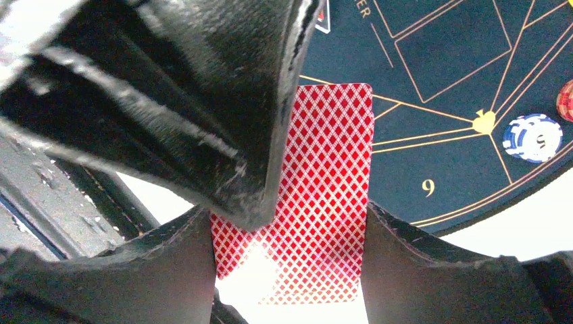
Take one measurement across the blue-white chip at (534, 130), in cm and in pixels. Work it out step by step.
Actual size ≈ 4.3 cm
Opposite edges: (526, 160), (540, 113)
Apparent size = √((540 − 526)² + (160 − 113)²) = 49 px
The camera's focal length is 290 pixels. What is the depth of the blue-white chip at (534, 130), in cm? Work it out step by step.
Distance = focal length × actual size ÷ apparent size = 290 × 4.3 ÷ 49 = 25.4 cm
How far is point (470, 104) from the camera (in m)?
0.26
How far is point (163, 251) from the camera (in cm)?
7.0
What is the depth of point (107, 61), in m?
0.05
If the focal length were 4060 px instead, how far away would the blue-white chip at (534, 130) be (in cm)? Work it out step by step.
Distance = focal length × actual size ÷ apparent size = 4060 × 4.3 ÷ 49 = 356.3 cm
